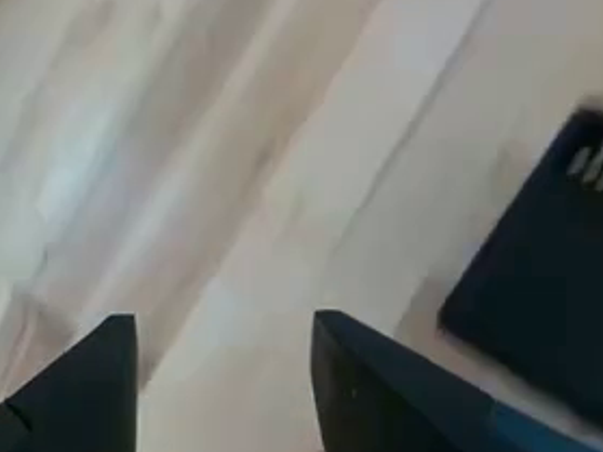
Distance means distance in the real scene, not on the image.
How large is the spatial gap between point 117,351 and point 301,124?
0.279 m

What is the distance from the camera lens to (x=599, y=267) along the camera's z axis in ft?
1.177

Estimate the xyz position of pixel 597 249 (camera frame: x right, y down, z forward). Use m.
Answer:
(0.134, 0.011, 0.359)

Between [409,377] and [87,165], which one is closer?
[409,377]

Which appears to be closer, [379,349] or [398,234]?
[379,349]

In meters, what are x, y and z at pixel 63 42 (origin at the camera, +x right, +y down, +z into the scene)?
(-0.125, -0.097, 0.353)

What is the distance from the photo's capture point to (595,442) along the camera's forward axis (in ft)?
1.163

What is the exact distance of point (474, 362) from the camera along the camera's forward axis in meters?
0.354

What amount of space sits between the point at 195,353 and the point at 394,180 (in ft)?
0.425

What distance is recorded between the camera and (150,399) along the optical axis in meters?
0.344

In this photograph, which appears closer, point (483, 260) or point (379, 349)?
point (379, 349)

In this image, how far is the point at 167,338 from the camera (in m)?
0.346

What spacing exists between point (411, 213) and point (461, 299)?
0.047m

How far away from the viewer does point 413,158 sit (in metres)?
0.359

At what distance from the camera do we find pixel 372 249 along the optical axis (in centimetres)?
35.5

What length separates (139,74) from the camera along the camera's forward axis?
35.4cm

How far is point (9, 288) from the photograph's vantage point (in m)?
0.343

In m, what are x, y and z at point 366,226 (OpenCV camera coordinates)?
(0.030, 0.000, 0.356)

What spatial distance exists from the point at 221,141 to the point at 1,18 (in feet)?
0.451

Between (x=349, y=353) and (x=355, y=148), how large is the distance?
27.2cm

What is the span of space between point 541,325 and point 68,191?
0.239 metres
